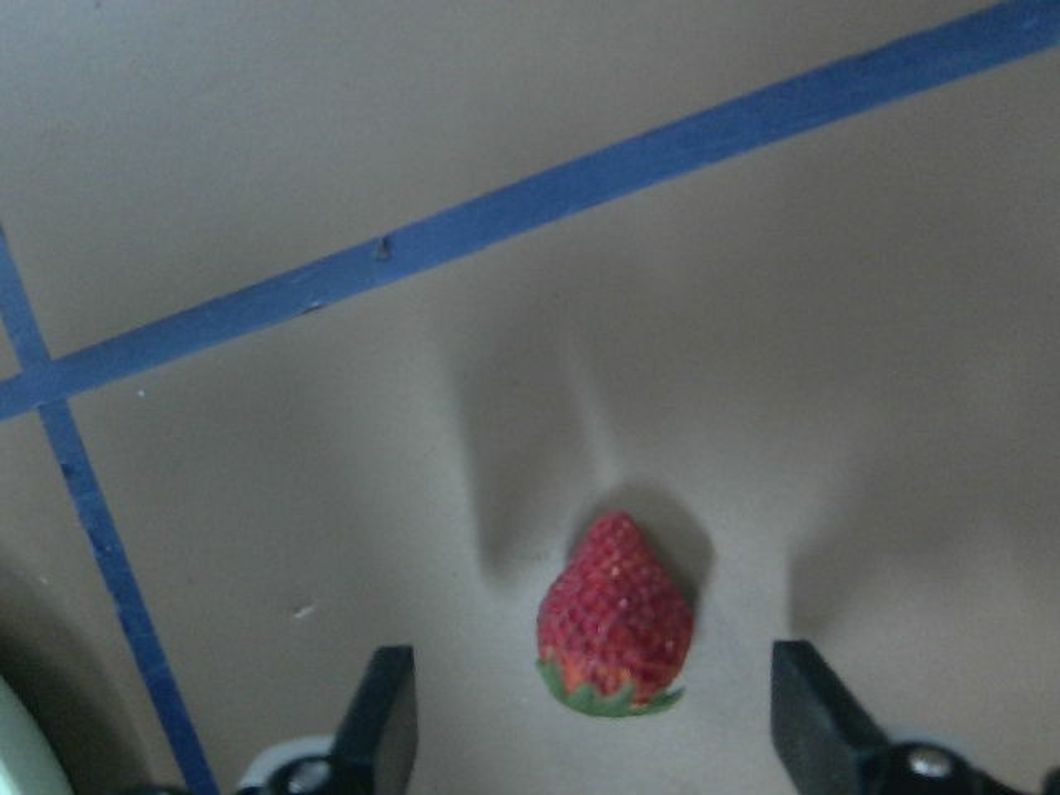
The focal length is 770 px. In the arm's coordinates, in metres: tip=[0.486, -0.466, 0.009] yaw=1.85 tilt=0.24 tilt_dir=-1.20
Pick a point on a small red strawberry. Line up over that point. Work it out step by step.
Small red strawberry: at (613, 616)
Spot straight below the gripper: (590, 676)
Offset right in the image ≈ 0.006 m
Offset up in the image ≈ 0.017 m
Image right, in the arm's axes = (cos(yaw), sin(yaw)) = (cos(1.85), sin(1.85)) = (-0.276, 0.961)
Image up, in the arm's axes = (-sin(yaw), cos(yaw)) = (-0.961, -0.276)
Move = offset right * image right + offset up * image up = 0.006 * (-0.276, 0.961) + 0.017 * (-0.961, -0.276) = (-0.018, 0.001) m
New position = tip + move = (0.486, -0.466) + (-0.018, 0.001) = (0.468, -0.465) m
Length of the move = sqrt((-0.018)^2 + 0.001^2) = 0.018 m
Lined up before the move (within 0.02 m)? 0.018 < 0.02, so yes
